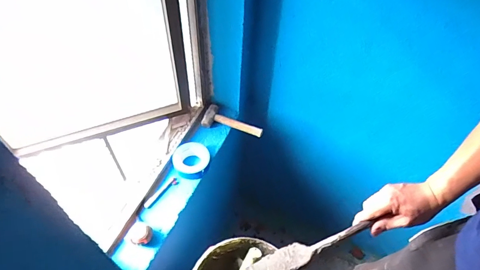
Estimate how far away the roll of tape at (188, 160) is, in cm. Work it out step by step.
Opposite edges: (171, 160), (210, 160)
True size across the line of sight ~ 14.0 cm
Apparent size = 210 - 171 = 39 px
Focal length ~ 330 px
Distance from the camera = focal length * true size / apparent size = 330 * 14.0 / 39 = 118.5 cm
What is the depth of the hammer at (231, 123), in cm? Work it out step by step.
Opposite edges: (202, 117), (262, 129)
True size across the line of sight ~ 24.5 cm
Apparent size = sqrt((262 - 202)**2 + (129 - 117)**2) = 61 px
Distance from the camera = focal length * true size / apparent size = 330 * 24.5 / 61 = 132.5 cm
